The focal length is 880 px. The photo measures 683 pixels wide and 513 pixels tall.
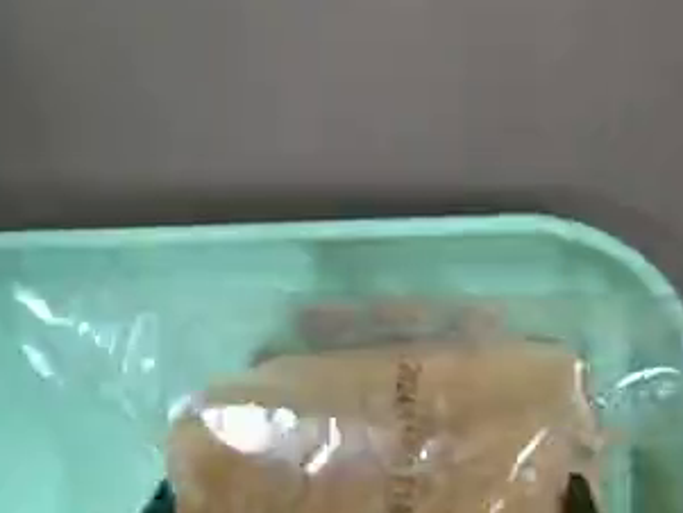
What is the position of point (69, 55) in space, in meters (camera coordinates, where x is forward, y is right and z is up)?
(0.186, -0.056, 0.042)

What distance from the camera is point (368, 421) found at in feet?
0.44

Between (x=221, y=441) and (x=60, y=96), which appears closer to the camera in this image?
(x=221, y=441)

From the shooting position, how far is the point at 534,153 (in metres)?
0.17

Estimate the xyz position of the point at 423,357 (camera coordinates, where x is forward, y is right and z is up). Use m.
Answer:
(0.141, 0.013, -0.016)

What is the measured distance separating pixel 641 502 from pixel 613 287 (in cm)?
4.6

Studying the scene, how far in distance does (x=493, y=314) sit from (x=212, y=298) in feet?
0.19

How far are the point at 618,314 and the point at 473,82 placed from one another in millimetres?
54

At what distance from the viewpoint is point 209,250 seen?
18.2 cm

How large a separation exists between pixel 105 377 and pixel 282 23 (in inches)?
3.28

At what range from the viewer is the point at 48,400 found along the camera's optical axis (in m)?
0.20

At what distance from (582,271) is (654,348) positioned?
0.02 meters

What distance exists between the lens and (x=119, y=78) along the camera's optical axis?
0.606ft

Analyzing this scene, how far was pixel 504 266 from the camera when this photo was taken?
0.17 metres

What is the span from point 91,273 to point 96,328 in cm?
1.2

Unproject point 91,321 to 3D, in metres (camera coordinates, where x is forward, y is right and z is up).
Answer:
(0.192, -0.052, -0.013)

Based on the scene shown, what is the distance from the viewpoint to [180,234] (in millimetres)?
181

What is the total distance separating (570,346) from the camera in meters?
0.17

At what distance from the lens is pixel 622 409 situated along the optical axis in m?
0.17

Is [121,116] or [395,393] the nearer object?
[395,393]

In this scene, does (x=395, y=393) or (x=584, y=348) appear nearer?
(x=395, y=393)
